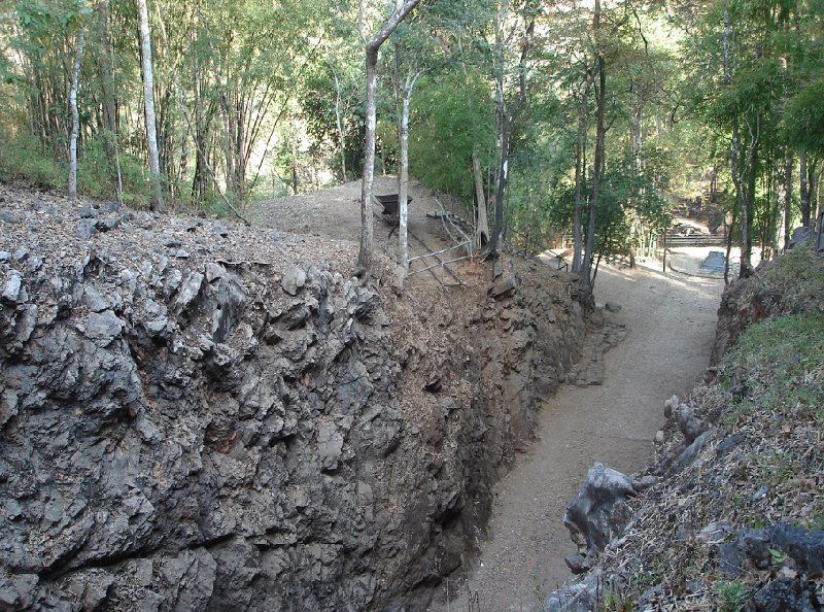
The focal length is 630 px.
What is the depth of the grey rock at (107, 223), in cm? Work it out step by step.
Endpoints: (95, 228), (120, 218)
Actual size ≈ 37.6 cm
Apparent size = √((120 − 95)² + (228 − 218)²) = 27 px
Distance = focal length × actual size ÷ apparent size = 630 × 37.6 ÷ 27 = 877.3 cm
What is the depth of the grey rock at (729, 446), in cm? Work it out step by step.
Endpoints: (716, 456), (741, 433)
Actual size ≈ 30.0 cm
Apparent size = √((741 − 716)² + (456 − 433)²) = 34 px
Distance = focal length × actual size ÷ apparent size = 630 × 30.0 ÷ 34 = 555.9 cm
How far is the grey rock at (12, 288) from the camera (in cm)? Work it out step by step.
Endpoints: (17, 272), (8, 302)
Actual size ≈ 31.6 cm
Apparent size = √((17 − 8)² + (302 − 272)²) = 31 px
Distance = focal length × actual size ÷ apparent size = 630 × 31.6 ÷ 31 = 642.2 cm
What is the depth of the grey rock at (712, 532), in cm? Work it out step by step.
Endpoints: (699, 532), (730, 532)
Actual size ≈ 20.9 cm
Apparent size = 730 − 699 = 31 px
Distance = focal length × actual size ÷ apparent size = 630 × 20.9 ÷ 31 = 424.7 cm
